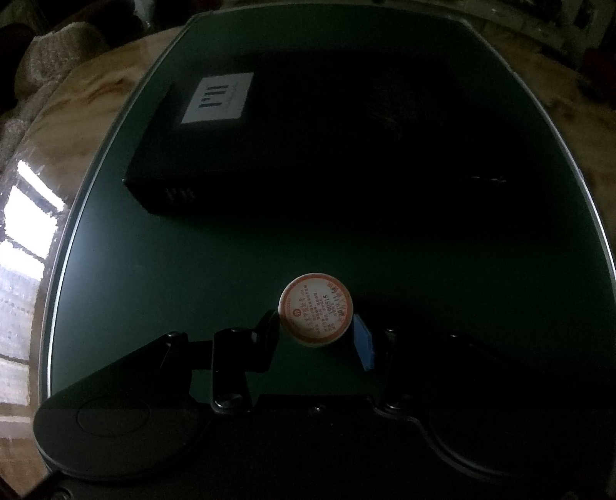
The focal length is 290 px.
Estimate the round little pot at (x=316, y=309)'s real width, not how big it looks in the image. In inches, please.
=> 1.5
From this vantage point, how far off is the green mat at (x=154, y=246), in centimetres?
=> 19.7
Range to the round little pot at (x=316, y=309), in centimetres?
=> 14.1
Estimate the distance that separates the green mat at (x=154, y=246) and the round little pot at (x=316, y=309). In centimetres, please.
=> 14.0
